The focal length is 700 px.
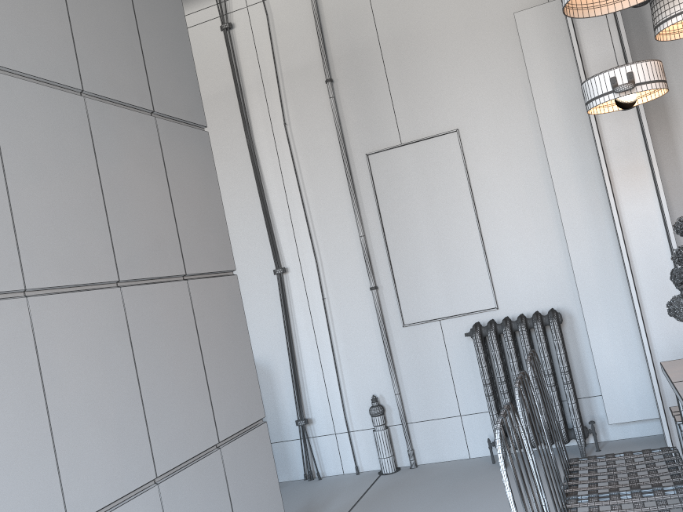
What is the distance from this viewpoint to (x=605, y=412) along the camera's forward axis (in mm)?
4743

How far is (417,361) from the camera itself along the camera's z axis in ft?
17.0

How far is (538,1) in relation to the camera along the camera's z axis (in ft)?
15.8

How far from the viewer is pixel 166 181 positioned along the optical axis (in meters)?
3.41

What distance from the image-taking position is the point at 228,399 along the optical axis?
11.5ft

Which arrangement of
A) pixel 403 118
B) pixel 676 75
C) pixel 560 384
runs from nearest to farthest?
pixel 676 75, pixel 560 384, pixel 403 118

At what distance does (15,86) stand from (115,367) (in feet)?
3.69

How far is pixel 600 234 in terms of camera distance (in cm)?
456

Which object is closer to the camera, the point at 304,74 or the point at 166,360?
the point at 166,360

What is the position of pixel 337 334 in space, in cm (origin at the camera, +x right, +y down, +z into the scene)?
(-3, 60, 538)

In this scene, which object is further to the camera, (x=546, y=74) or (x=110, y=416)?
(x=546, y=74)

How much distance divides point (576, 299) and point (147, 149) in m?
3.05

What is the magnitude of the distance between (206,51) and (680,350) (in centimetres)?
416

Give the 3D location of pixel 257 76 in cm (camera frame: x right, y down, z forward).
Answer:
(-67, -143, 555)

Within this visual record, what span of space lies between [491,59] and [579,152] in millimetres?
948

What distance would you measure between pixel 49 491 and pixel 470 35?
158 inches

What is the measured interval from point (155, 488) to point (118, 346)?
1.95 feet

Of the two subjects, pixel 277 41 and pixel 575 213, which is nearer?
pixel 575 213

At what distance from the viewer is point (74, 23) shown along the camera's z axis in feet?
9.82

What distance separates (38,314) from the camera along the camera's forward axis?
247 centimetres

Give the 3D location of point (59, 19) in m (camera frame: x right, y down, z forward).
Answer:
(-1.17, -0.98, 2.90)

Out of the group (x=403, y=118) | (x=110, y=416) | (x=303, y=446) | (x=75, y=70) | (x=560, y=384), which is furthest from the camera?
(x=303, y=446)

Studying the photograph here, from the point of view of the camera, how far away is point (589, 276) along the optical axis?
15.1ft
